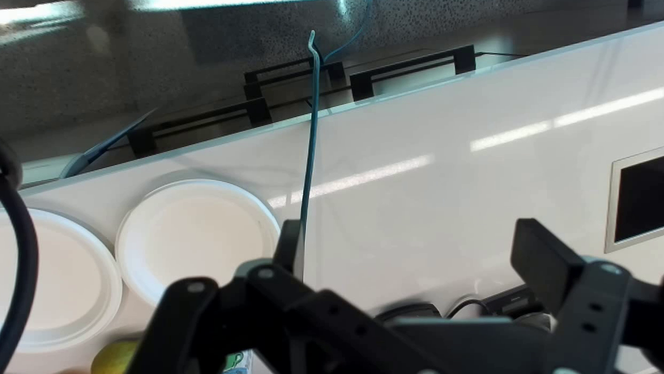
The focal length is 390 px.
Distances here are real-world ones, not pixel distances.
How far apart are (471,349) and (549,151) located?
2.052 ft

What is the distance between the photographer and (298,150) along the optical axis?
1.796 feet

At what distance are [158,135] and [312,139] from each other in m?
0.337

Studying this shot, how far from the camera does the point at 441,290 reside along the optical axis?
68.2cm

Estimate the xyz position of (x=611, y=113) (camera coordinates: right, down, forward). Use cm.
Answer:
(44.2, -11.6, 61.6)

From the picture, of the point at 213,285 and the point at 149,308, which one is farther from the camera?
the point at 149,308

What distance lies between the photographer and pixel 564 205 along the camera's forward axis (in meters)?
0.666

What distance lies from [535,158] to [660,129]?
0.228 metres

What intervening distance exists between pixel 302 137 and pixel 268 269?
435 millimetres

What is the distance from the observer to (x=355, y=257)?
0.625 m

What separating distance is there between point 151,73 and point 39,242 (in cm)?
103.3

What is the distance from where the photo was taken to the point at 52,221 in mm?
510

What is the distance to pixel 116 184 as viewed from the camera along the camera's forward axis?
20.49 inches

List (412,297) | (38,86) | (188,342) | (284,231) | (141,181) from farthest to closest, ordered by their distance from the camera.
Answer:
1. (38,86)
2. (412,297)
3. (141,181)
4. (284,231)
5. (188,342)

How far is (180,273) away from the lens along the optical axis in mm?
578

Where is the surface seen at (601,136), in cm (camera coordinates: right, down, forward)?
(43.4, -8.1, 62.9)

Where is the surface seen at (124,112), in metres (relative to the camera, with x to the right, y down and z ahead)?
(-0.756, -0.271, 1.442)

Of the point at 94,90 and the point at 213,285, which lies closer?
the point at 213,285

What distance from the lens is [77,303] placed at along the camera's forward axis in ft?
1.849

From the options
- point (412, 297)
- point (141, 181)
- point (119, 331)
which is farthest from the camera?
point (412, 297)

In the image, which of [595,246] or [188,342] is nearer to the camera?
[188,342]

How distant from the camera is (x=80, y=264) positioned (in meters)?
0.546

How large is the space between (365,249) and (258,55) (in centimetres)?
103.0
